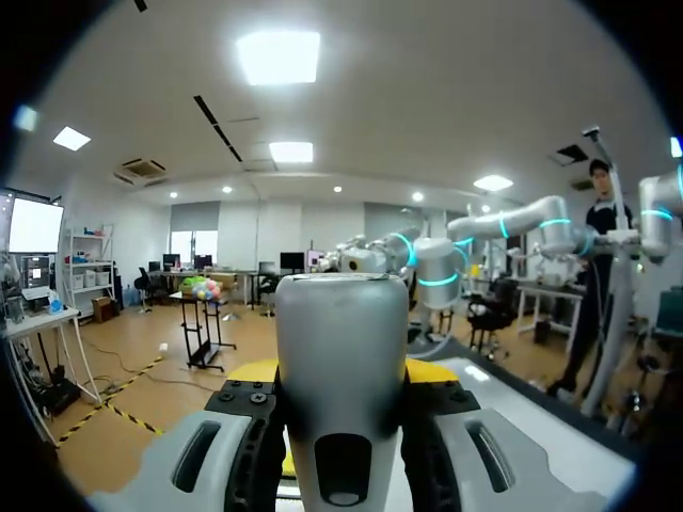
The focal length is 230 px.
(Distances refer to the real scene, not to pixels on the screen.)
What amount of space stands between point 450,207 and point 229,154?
4659 mm

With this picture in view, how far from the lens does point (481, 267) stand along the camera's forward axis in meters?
4.613

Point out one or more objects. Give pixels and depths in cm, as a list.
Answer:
- probe (342,320): 7.4 cm

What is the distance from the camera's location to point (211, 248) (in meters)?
4.410

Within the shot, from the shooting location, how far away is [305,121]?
7.139 ft

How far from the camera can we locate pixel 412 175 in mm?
3779

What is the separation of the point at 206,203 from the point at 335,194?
3.022 m

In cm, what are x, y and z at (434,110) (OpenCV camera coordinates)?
(93.0, -162.2, 185.3)

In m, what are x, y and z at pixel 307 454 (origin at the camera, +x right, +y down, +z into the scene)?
(-0.017, 0.085, 0.072)

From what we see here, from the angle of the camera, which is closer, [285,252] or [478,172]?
[478,172]

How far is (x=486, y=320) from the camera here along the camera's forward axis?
2120 mm

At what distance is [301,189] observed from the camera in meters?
4.376

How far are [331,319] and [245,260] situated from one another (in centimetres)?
497.4

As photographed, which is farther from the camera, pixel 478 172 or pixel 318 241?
pixel 318 241

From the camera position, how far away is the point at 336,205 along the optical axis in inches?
191.02

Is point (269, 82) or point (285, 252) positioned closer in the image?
point (269, 82)

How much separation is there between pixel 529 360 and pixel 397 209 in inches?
157.82

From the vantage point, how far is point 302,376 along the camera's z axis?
0.074 m
